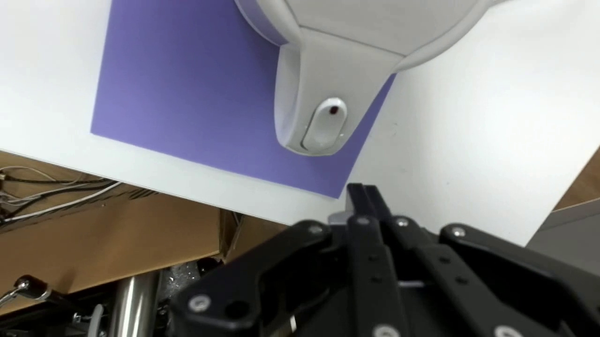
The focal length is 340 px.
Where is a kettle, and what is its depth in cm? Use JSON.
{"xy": [385, 20], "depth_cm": 14.5}
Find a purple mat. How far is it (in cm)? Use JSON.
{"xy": [187, 94], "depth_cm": 31.9}
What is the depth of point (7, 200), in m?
1.036
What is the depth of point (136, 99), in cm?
31.2
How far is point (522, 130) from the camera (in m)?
0.400
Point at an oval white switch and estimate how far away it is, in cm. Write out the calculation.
Position in the image: (324, 123)
Edges: (312, 119), (340, 132)
Size in the image = √((340 - 312)² + (132 - 119)²) = 31 px
Physical size ≈ 1.6 cm
Depth = focal length × physical size / size in the image = 340 × 1.6 / 31 = 17.5 cm
